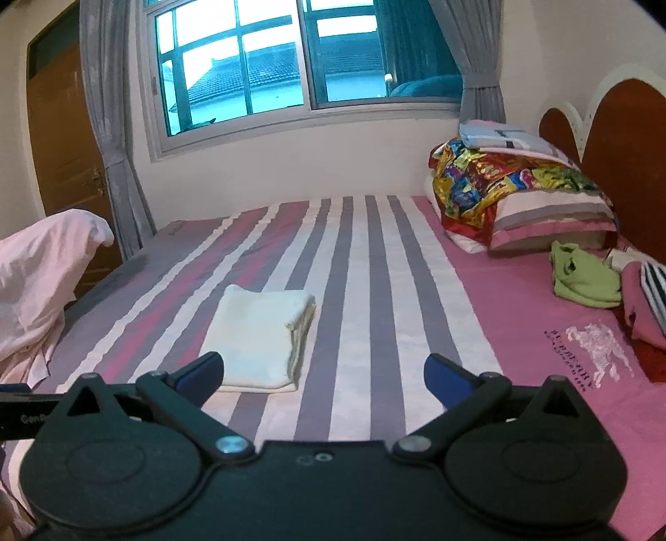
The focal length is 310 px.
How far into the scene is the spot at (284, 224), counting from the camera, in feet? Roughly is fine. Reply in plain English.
Around 4 feet.
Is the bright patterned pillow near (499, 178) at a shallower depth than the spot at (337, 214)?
Yes
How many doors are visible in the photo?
There is one door visible.
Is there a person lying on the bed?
No, there is not.
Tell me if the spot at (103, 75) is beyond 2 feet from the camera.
Yes
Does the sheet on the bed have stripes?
Yes, it does.
